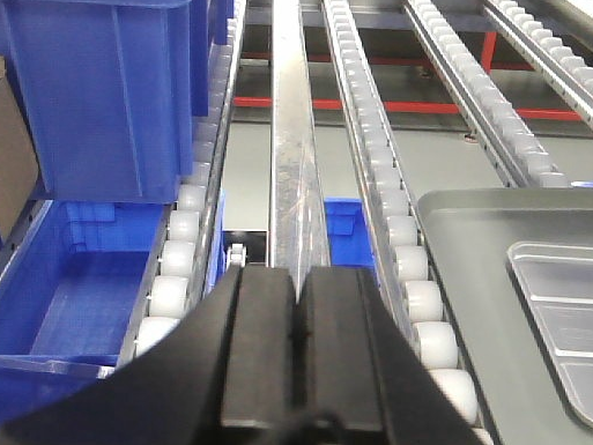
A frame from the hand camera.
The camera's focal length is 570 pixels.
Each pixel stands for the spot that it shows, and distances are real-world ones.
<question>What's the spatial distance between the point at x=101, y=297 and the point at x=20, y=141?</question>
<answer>0.912 m</answer>
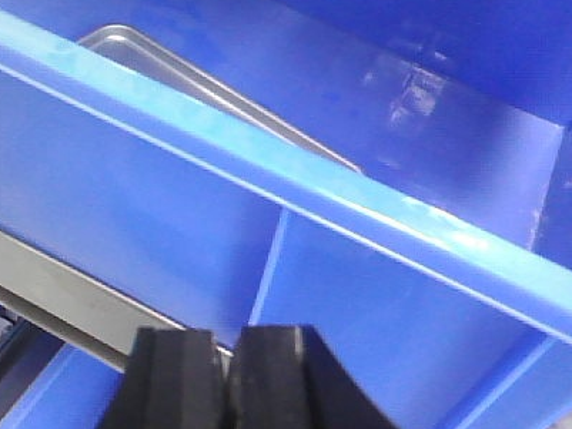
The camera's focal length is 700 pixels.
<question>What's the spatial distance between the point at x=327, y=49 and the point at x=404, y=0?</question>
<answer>0.072 m</answer>
